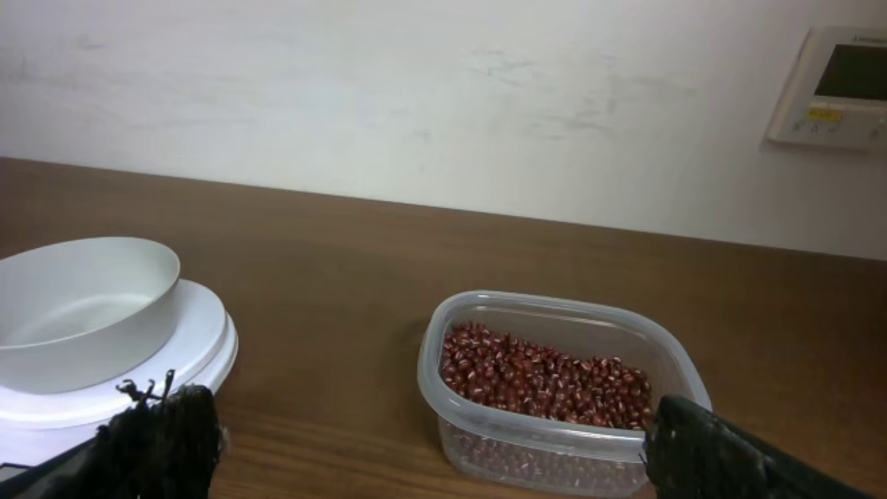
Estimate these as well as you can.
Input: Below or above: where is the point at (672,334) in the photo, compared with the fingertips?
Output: The point at (672,334) appears above the fingertips in the photo.
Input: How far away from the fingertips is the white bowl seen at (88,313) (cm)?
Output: 33.3 centimetres, roughly.
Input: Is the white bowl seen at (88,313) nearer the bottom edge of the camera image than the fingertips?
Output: No.
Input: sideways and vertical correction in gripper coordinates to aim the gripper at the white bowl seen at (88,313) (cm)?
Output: Move the gripper 25.1 centimetres left and 10.2 centimetres down.
